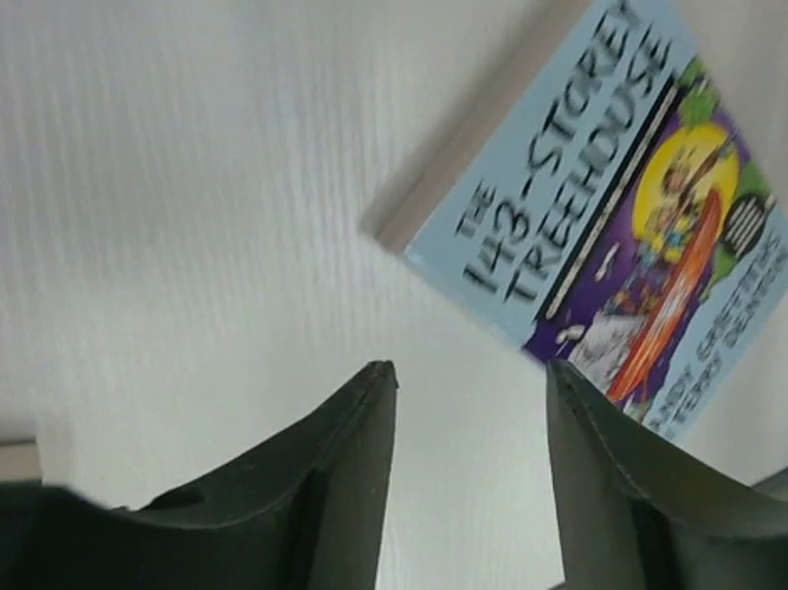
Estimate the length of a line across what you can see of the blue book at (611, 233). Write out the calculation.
Real size ≈ 12.7 cm
Edges: (522, 346), (719, 97)
Apparent size = √((719 - 522)² + (346 - 97)²) = 318 px
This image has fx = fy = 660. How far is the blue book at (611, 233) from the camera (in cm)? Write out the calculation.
Depth = focal length × real size / apparent size = 660 × 12.7 / 318 = 26.4 cm
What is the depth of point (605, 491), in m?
0.078
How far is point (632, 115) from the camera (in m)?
0.242
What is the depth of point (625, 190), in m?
0.252
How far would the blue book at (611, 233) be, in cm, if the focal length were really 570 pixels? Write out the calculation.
Depth = focal length × real size / apparent size = 570 × 12.7 / 318 = 22.8 cm
